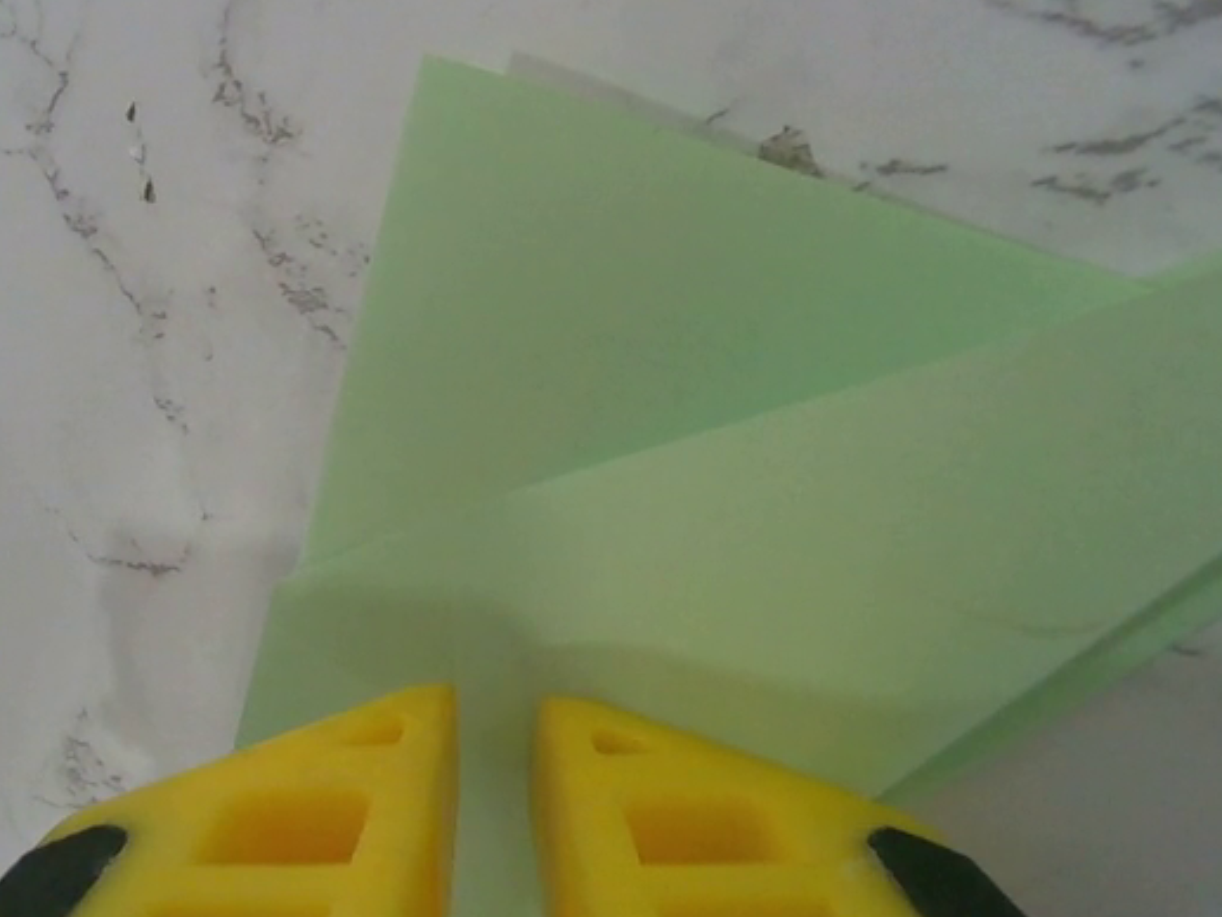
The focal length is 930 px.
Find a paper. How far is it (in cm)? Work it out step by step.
Location: (752, 454)
Endpoints: (328, 468), (1125, 663)
Size in pixels = sqrt((1125 - 328)^2 + (663 - 468)^2) = 821 px
Physical size ≈ 7.5 cm
Depth = focal length * physical size / size in pixels = 930 * 7.5 / 821 = 8.5 cm
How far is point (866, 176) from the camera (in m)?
0.07
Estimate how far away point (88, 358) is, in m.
0.13
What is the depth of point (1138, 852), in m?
0.07
